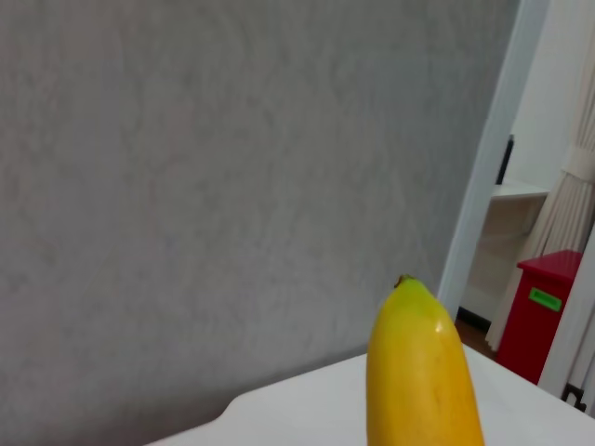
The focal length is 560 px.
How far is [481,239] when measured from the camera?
200.8 cm

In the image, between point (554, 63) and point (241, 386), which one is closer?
point (241, 386)

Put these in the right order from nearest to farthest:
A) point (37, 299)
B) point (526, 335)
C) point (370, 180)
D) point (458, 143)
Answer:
point (37, 299) < point (370, 180) < point (458, 143) < point (526, 335)

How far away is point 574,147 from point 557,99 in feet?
0.634

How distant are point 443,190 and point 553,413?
11.74 inches

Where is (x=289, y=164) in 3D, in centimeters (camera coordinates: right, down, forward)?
(-0.2, -5.9, 54.5)

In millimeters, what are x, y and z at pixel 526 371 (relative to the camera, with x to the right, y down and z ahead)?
(671, 417, 1632)

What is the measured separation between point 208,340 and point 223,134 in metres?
0.208

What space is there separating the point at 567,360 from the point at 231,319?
3.365 ft

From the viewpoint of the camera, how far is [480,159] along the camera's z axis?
2.508ft

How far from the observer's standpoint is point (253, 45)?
47.1 cm

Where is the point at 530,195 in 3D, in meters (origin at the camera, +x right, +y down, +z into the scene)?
(0.796, -0.100, 1.903)

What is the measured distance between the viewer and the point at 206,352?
56.5 cm

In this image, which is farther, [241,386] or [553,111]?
[553,111]

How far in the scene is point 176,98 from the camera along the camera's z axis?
0.444m

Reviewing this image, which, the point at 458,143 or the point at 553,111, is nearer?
the point at 458,143

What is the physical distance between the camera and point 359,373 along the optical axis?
691 mm

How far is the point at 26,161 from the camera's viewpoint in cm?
38.6

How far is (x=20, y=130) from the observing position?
1.241 feet

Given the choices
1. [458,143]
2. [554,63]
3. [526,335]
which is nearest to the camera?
[458,143]

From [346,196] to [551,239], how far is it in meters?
1.527

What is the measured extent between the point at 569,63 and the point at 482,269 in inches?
30.26

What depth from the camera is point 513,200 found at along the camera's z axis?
193.9 centimetres
